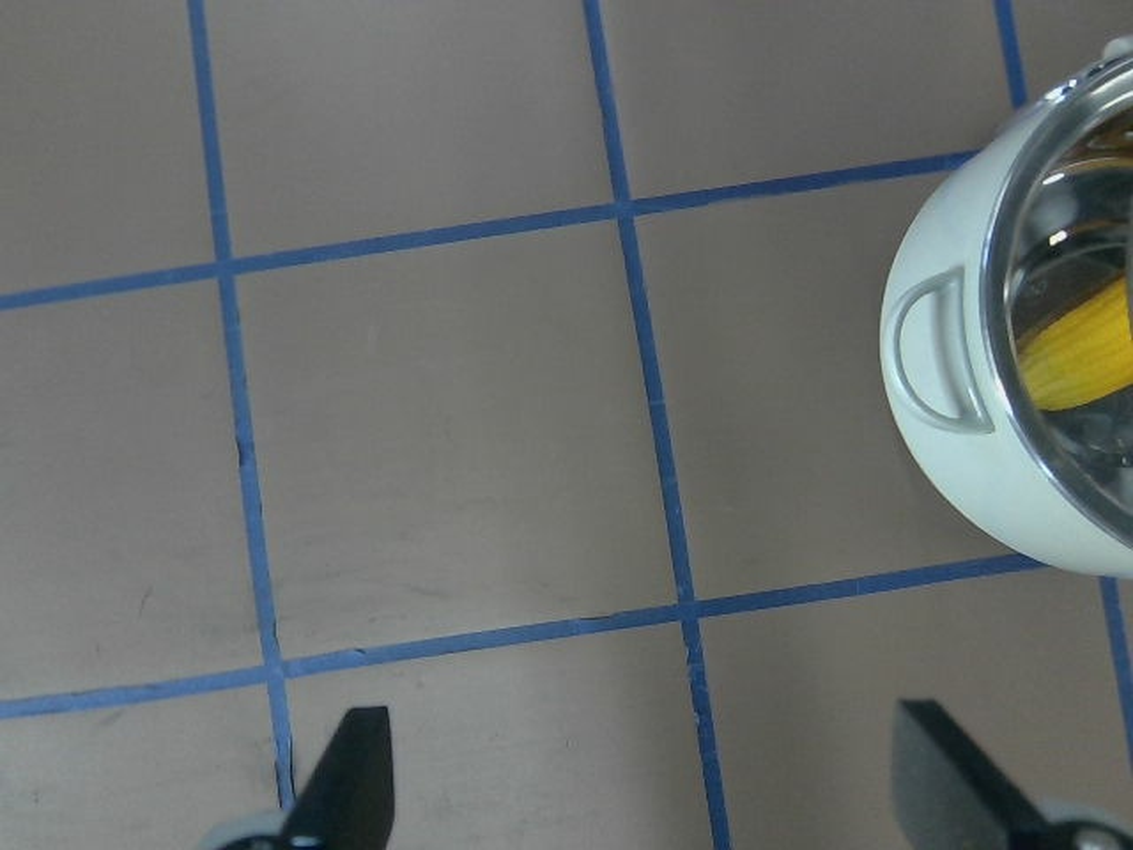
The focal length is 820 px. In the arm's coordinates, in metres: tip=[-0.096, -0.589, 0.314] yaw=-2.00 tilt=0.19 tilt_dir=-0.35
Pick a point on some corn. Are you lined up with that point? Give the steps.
Corn: at (1075, 362)
Going straight down, the gripper lands at: (603, 575)
Offset right in the image: about 0.233 m
Offset up in the image: about 0.108 m
Image right, in the arm's axes = (cos(yaw), sin(yaw)) = (cos(-2.00), sin(-2.00)) = (-0.416, -0.909)
Image up, in the arm's axes = (-sin(yaw), cos(yaw)) = (0.909, -0.416)
Move = offset right * image right + offset up * image up = 0.233 * (-0.416, -0.909) + 0.108 * (0.909, -0.416) = (0.001, -0.257) m
New position = tip + move = (-0.096, -0.589) + (0.001, -0.257) = (-0.095, -0.846) m
Distance to move = sqrt(0.001^2 + (-0.257)^2) = 0.257 m
Lined up (within 0.02 m)? 0.257 >= 0.02, so no
